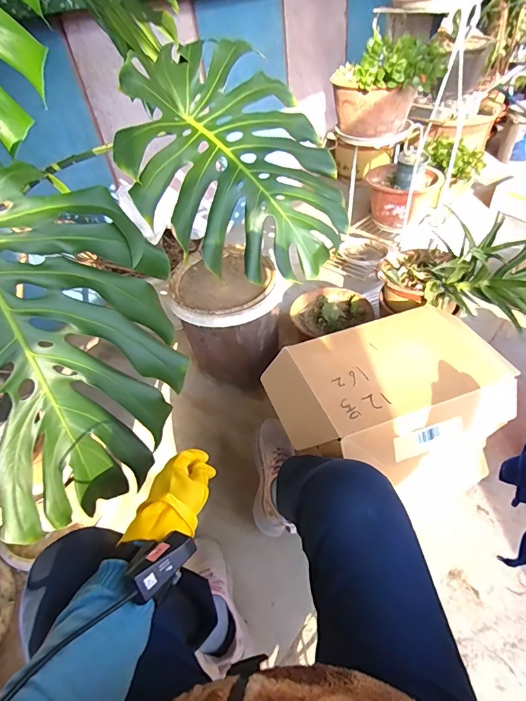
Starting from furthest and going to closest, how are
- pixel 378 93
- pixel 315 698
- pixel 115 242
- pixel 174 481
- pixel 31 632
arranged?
pixel 378 93 → pixel 115 242 → pixel 174 481 → pixel 31 632 → pixel 315 698

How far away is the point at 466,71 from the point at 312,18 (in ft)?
2.592

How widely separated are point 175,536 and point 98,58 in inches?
51.31

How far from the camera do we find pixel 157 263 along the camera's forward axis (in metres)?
0.652

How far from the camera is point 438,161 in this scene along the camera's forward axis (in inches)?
63.23

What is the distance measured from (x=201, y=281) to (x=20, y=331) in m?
0.579

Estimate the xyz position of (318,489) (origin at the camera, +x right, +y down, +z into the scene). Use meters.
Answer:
(0.073, 0.184, 0.528)

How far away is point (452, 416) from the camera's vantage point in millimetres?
708

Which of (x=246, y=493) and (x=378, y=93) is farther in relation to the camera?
(x=378, y=93)

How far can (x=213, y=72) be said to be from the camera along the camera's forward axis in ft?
2.319

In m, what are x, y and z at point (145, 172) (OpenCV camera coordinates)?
(-0.190, -0.288, 0.647)

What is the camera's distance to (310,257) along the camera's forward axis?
73.8cm

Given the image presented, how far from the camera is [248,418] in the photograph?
1.079 meters

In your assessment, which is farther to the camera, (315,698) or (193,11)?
(193,11)

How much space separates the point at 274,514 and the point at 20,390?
55.3 cm

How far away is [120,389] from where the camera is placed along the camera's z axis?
0.602m

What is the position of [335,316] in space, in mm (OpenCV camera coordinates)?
(200, -94, 1109)

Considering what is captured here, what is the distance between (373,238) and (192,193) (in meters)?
1.107

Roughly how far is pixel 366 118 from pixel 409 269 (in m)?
0.466

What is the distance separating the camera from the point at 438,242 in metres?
1.035

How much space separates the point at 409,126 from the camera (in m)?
1.184

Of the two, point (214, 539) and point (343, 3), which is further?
point (343, 3)

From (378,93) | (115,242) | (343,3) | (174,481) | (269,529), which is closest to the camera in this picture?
(174,481)
